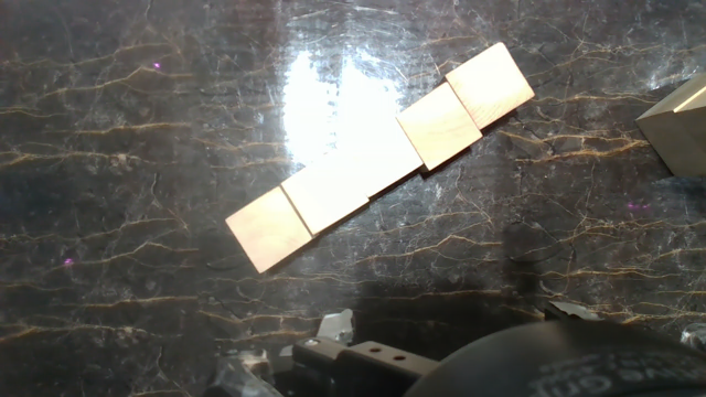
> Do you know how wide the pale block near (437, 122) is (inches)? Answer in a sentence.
The breadth of the pale block near (437, 122) is about 1.8 inches.
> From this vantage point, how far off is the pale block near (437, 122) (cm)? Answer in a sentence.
The pale block near (437, 122) sits 37.3 centimeters from the camera.
